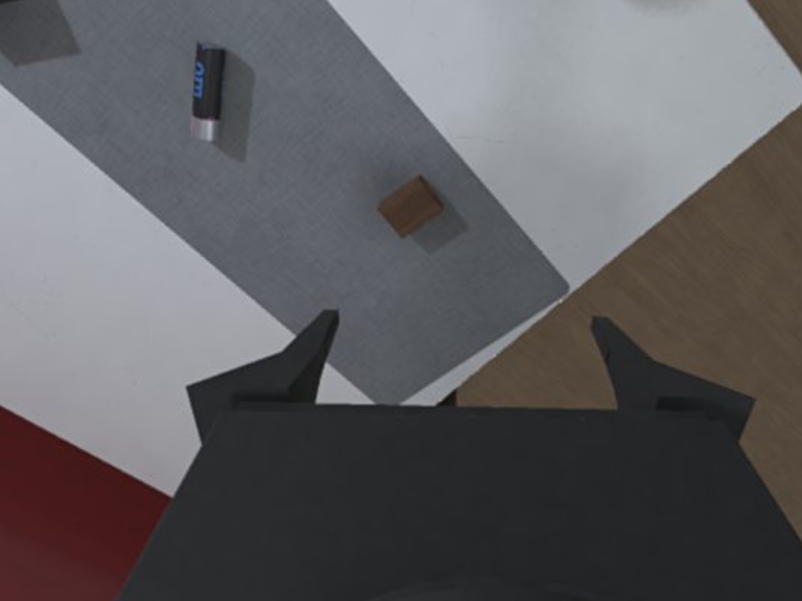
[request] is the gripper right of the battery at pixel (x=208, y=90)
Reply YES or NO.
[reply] YES
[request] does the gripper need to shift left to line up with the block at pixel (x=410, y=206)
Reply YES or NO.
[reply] YES
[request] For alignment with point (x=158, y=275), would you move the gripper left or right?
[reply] Left
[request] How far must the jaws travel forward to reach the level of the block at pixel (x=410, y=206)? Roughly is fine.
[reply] About 8 in
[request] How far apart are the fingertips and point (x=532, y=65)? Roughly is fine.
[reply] About 9 in
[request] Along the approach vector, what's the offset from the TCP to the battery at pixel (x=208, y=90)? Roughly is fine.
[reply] About 8 in
